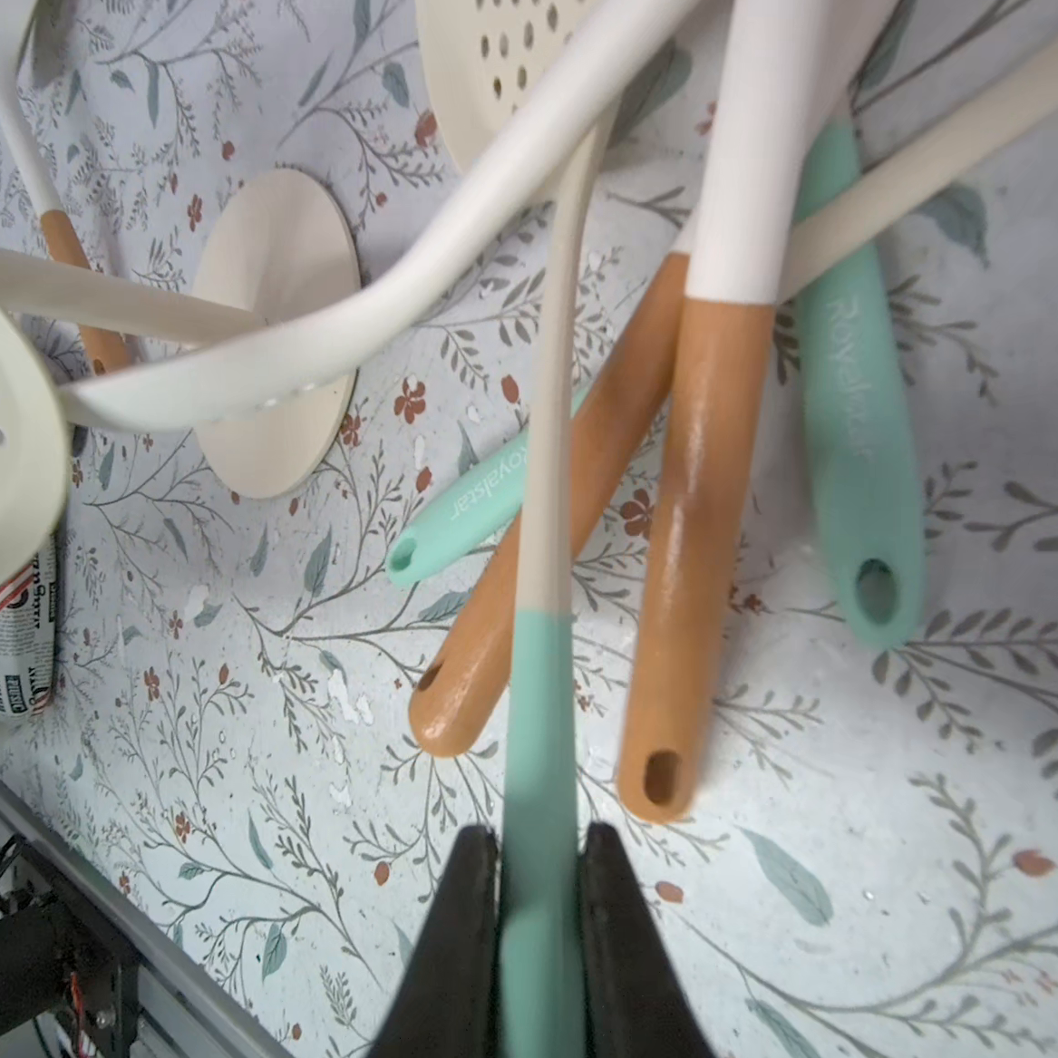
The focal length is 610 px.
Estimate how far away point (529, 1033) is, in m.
0.066
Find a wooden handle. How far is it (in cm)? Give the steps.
Pixel: (723, 334)
Edges: (651, 820), (729, 304)
Size in the image = √((729 − 651)² + (820 − 304)²) = 522 px
True size ≈ 11.6 cm
Distance = focal length × true size ÷ size in the image = 610 × 11.6 ÷ 522 = 13.6 cm
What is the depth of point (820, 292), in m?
0.139
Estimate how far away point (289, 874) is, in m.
0.283
